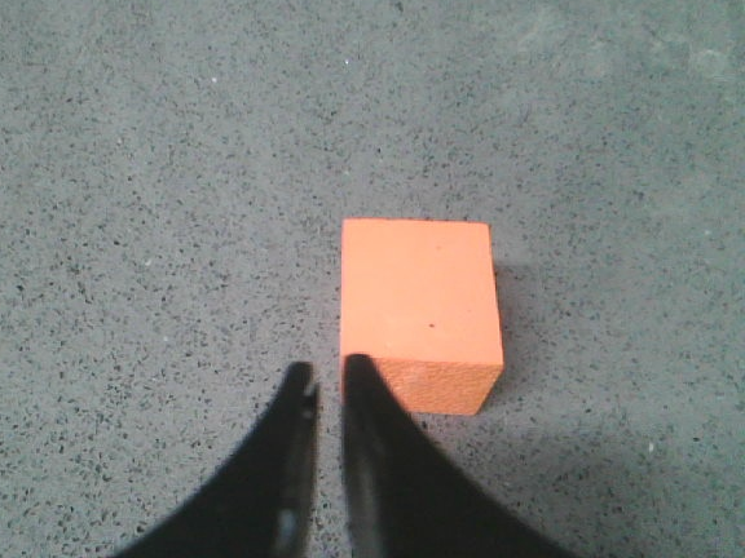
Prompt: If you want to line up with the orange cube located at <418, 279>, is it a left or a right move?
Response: right

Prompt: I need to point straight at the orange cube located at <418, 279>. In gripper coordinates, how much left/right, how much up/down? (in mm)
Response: right 32 millimetres, down 33 millimetres

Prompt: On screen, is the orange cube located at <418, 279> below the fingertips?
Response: no

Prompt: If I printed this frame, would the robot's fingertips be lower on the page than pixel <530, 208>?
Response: yes

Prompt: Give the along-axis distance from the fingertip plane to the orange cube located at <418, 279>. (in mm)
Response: 128 millimetres

